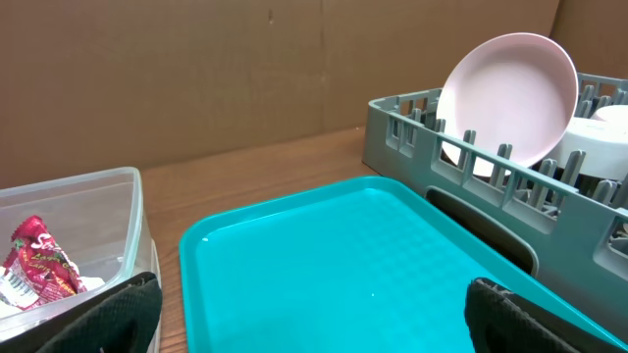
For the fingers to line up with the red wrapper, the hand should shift 21 centimetres to the left.
